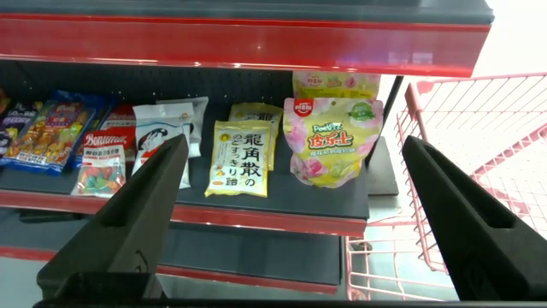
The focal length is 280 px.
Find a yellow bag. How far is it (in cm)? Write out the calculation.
Location: (239, 158)
Edges: (212, 155), (268, 162)
Apparent span = √((268 - 212)² + (162 - 155)²) = 56 px
Real span ≈ 12.7 cm
Depth = focal length · real span / apparent span = 280 · 12.7 / 56 = 63.5 cm
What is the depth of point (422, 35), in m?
0.225
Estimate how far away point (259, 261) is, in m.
0.915
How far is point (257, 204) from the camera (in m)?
0.589
